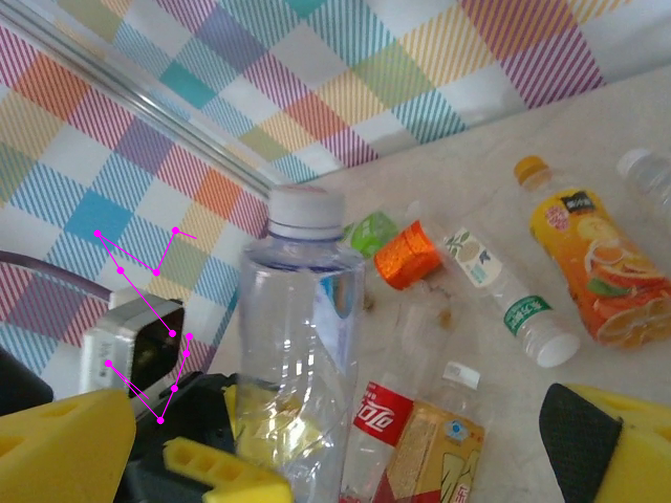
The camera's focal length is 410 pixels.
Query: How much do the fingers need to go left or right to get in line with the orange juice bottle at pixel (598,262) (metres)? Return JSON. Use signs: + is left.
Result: {"left_m": -0.198}
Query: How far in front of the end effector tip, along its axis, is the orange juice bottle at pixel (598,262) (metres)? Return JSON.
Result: {"answer_m": 0.205}
